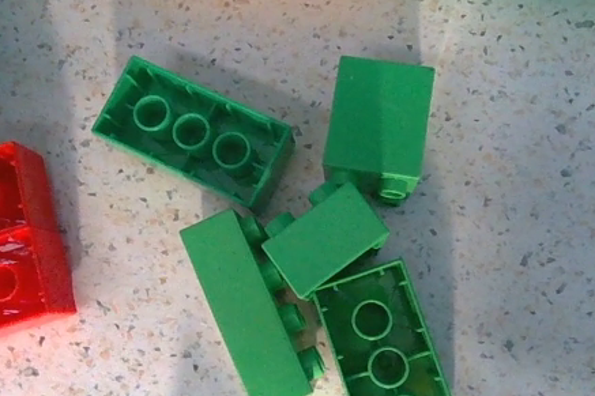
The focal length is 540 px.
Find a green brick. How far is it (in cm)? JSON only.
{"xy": [241, 282], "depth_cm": 16.6}
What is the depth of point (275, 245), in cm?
15.1
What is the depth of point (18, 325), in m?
0.179
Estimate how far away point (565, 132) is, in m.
0.201
